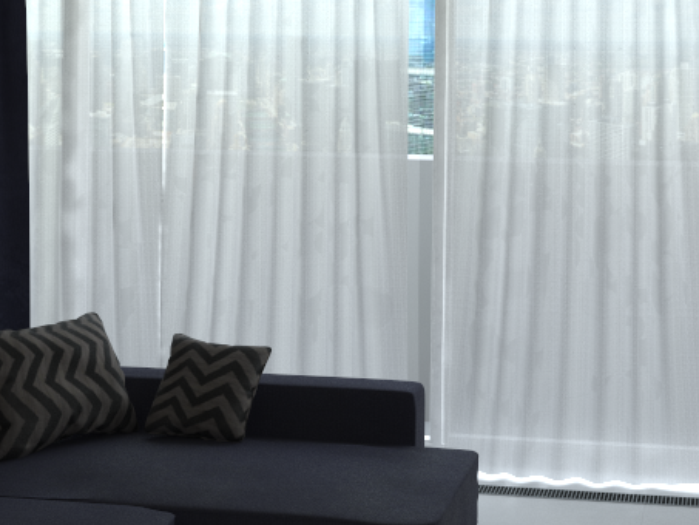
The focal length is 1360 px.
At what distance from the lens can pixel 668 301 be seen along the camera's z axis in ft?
18.3

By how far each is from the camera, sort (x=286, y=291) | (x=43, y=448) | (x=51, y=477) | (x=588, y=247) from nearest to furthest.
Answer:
1. (x=51, y=477)
2. (x=43, y=448)
3. (x=588, y=247)
4. (x=286, y=291)

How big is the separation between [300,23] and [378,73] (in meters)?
0.43

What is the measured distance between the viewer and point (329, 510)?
4617mm

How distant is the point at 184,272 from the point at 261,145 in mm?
671

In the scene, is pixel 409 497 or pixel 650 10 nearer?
pixel 409 497

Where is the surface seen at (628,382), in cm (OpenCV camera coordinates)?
(116, 50, 570)

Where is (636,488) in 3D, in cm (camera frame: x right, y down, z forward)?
(119, 93, 573)

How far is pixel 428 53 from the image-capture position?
5.88 metres

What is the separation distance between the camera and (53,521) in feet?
14.9

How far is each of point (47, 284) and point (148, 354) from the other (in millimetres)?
571

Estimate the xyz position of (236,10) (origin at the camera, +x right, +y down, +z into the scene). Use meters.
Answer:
(-0.50, -1.10, 5.99)

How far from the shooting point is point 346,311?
19.9ft

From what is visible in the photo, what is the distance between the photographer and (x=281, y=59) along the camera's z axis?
19.5ft

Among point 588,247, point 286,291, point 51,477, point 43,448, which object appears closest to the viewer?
point 51,477

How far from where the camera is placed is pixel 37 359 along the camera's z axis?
5334mm

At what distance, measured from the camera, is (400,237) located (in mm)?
5921

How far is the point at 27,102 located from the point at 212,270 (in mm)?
1110

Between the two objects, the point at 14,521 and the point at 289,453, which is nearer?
the point at 14,521

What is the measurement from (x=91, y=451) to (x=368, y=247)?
143 cm

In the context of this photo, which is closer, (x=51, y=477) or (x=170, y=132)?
(x=51, y=477)

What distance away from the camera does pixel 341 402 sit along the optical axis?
5404 mm

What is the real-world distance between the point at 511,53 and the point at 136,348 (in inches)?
84.0
